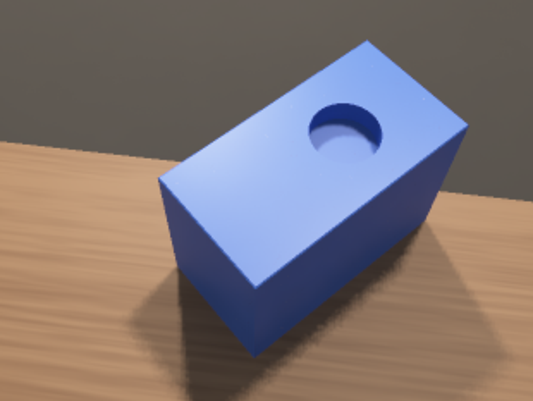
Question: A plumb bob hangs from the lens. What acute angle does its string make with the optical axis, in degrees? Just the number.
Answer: 30

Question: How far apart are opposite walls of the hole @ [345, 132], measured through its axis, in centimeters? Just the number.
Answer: 2.6

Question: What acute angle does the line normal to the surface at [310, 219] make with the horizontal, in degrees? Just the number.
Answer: 90

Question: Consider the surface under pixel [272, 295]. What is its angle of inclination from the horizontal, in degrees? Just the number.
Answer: 90

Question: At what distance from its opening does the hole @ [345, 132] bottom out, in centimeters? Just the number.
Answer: 0.9

